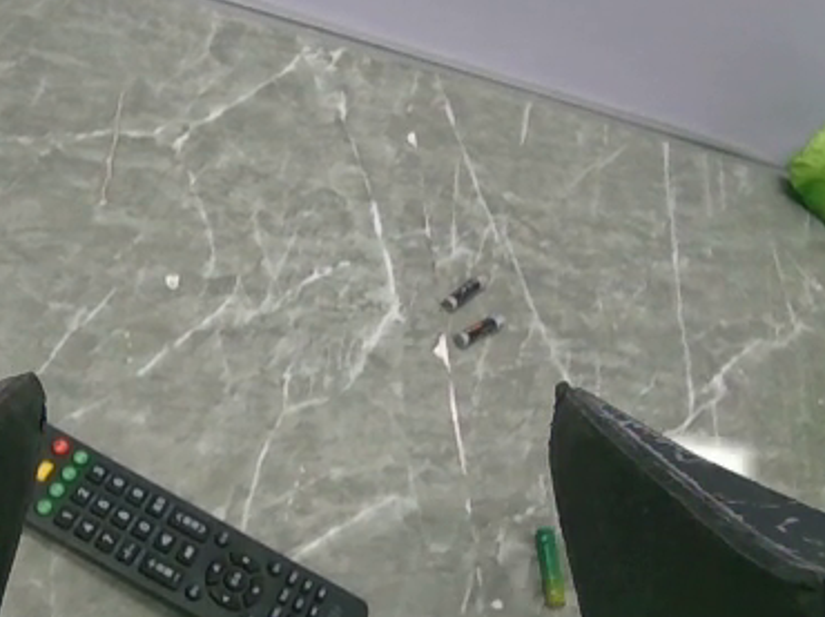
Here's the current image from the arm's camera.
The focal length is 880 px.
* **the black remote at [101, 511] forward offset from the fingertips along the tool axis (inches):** 3.9
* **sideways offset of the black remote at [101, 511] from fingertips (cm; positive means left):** +10.1
